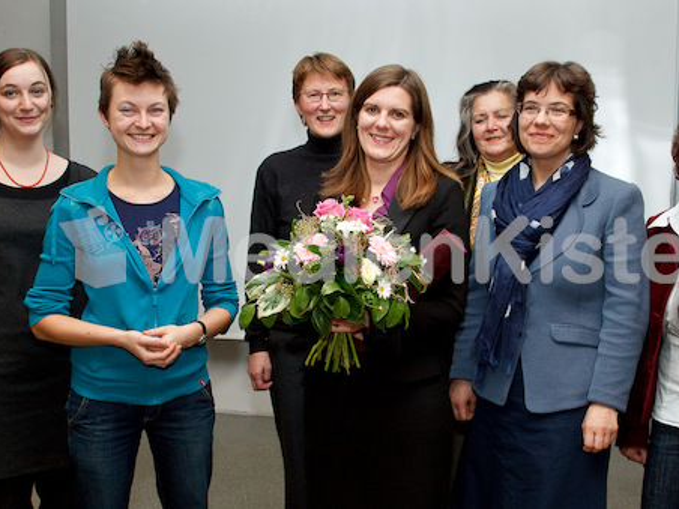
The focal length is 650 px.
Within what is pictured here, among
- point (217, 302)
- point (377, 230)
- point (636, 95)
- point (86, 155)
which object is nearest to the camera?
point (377, 230)

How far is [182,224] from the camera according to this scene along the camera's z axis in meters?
1.93

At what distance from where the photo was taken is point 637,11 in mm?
3388

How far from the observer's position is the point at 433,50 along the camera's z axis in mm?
3652

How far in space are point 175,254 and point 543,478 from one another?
1233mm

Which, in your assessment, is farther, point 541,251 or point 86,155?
point 86,155

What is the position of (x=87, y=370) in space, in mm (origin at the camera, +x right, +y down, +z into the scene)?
(-716, 330, 1895)

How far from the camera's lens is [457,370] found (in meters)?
2.04

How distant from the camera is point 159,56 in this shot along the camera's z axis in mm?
4032

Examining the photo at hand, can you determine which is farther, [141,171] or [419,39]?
[419,39]

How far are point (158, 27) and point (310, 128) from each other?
213cm

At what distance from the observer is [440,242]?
1846 millimetres

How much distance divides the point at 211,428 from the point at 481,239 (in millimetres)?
1006

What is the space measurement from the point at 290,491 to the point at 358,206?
3.06 feet

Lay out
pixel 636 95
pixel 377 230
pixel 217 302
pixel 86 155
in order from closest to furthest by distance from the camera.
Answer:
pixel 377 230 → pixel 217 302 → pixel 636 95 → pixel 86 155

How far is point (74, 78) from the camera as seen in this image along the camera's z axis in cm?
410

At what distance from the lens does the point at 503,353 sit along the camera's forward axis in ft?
6.18

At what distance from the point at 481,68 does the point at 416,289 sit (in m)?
2.21

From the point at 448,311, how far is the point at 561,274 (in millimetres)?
335

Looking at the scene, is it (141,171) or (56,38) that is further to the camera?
(56,38)

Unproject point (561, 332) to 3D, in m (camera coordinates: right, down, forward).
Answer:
(0.63, 0.22, 1.81)

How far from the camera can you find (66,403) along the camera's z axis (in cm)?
208

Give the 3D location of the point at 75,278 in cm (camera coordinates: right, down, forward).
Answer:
(-77, 7, 194)
